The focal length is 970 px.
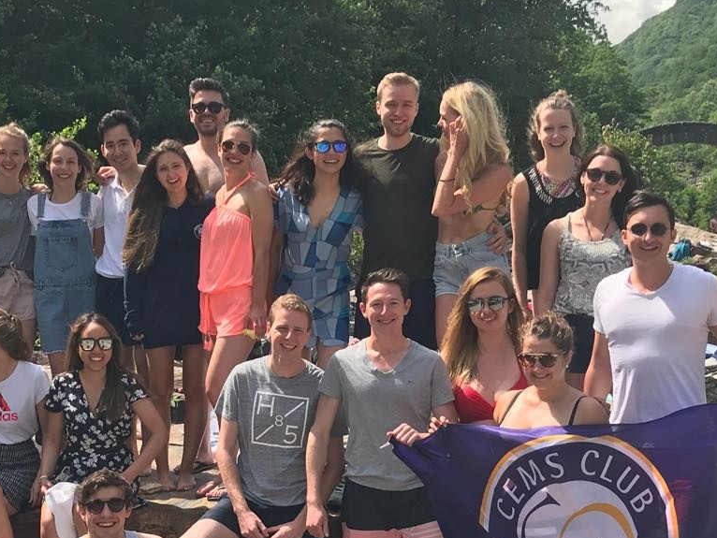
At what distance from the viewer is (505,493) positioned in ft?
17.1

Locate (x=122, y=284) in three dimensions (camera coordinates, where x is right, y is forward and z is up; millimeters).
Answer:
(-1706, 6884, -112)

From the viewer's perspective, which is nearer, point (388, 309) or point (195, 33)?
point (388, 309)

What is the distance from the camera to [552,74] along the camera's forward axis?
110ft

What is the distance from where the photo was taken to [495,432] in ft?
17.1

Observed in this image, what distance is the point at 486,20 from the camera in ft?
103

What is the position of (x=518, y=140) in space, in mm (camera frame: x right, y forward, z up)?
(5178, 33450, 4176)

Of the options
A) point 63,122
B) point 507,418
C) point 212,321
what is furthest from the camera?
point 63,122

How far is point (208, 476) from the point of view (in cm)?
701

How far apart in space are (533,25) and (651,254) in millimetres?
27014

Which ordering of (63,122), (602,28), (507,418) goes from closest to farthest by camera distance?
(507,418) → (63,122) → (602,28)

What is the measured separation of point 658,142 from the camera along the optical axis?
2586 inches

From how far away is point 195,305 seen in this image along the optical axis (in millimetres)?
6691

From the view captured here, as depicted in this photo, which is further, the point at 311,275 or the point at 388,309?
the point at 311,275

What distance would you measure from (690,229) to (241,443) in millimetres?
38116

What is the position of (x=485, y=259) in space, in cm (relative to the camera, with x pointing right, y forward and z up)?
(77, 617, 5)

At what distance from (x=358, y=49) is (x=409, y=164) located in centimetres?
2019

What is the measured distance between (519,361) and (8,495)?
3.24m

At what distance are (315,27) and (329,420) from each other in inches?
813

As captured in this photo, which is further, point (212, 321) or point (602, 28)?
point (602, 28)

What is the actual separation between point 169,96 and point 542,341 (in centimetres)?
1658

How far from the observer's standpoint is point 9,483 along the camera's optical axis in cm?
586

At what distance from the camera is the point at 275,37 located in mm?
22970
